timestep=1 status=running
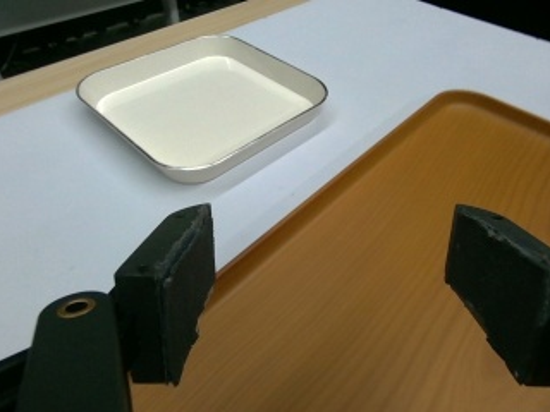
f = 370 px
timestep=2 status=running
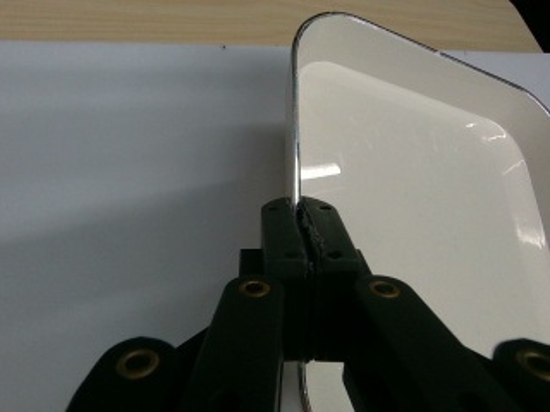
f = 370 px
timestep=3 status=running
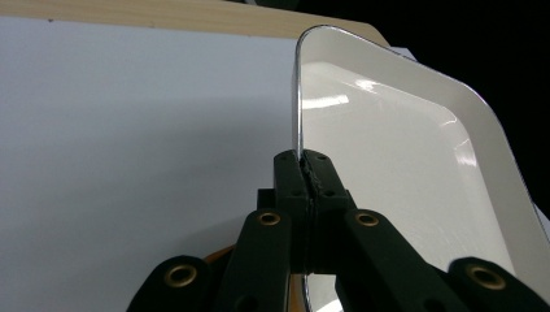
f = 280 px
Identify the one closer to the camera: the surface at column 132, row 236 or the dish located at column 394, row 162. the dish located at column 394, row 162
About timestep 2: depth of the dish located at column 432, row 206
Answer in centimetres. 16.0 cm
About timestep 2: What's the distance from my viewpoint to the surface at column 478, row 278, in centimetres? 15.1 cm
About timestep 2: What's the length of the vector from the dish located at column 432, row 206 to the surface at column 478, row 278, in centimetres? 3.4 cm
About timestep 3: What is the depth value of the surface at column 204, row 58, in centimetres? 29.7 cm
